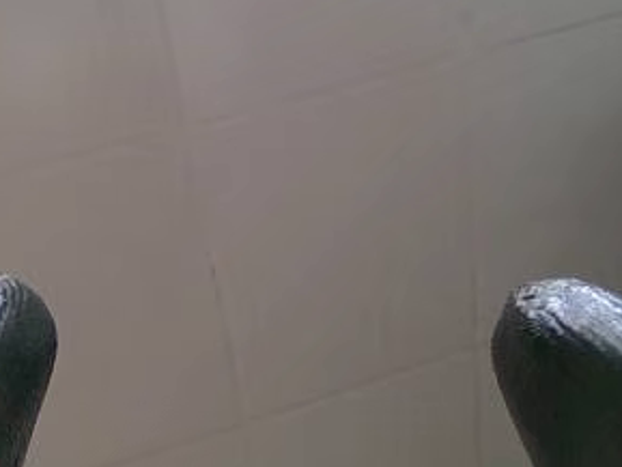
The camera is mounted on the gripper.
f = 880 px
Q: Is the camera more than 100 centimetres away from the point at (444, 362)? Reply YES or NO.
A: NO
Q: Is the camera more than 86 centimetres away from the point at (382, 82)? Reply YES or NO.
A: NO
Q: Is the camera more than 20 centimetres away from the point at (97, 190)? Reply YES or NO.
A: YES
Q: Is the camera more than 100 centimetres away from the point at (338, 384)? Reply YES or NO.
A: NO
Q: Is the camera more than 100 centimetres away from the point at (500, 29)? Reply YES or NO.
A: NO
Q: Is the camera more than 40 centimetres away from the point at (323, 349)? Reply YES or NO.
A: YES
